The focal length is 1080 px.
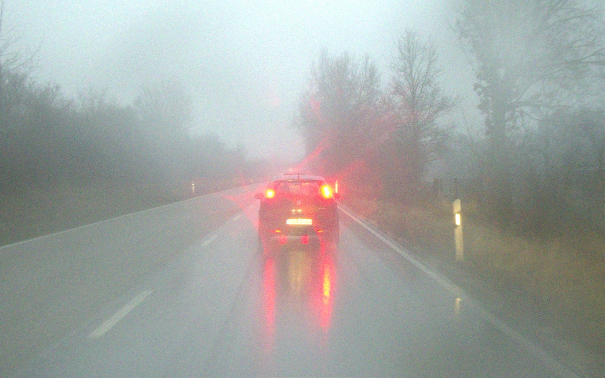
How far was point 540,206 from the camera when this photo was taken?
89.0 feet

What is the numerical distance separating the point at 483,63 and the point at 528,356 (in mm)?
19862

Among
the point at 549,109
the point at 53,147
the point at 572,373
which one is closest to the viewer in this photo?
the point at 572,373

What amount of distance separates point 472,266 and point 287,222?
170 inches

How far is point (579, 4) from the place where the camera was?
92.5 feet

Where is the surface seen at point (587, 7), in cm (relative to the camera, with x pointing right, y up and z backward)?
(728, 450, -2742)

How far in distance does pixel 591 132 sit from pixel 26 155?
23.5m

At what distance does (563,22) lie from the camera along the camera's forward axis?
2787cm

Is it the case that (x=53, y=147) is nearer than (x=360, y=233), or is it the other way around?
(x=360, y=233)

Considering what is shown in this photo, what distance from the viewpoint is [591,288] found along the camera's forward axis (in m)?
14.2

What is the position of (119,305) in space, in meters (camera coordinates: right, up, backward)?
(-2.10, -1.39, -12.53)

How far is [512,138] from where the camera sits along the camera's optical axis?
28525 millimetres

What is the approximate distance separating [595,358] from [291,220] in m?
12.3

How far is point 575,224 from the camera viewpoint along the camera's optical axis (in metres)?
24.2

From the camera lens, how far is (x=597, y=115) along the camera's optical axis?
24.4 meters

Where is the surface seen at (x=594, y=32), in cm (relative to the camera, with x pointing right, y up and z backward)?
(738, 382, -2712)

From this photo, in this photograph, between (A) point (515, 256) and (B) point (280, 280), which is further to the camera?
(B) point (280, 280)

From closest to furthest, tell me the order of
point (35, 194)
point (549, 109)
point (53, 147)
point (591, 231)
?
point (591, 231) < point (549, 109) < point (35, 194) < point (53, 147)

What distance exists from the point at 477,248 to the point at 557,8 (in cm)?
1189

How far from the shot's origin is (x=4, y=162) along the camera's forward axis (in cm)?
3699

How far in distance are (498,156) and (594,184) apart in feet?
18.0

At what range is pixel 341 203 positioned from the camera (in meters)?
21.2

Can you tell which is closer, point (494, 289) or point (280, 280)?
point (494, 289)
